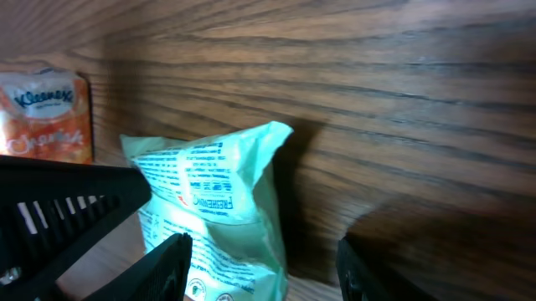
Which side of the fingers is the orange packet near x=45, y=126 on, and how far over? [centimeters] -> left by 15.1 centimeters
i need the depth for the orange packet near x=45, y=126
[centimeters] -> about 18.4 centimeters
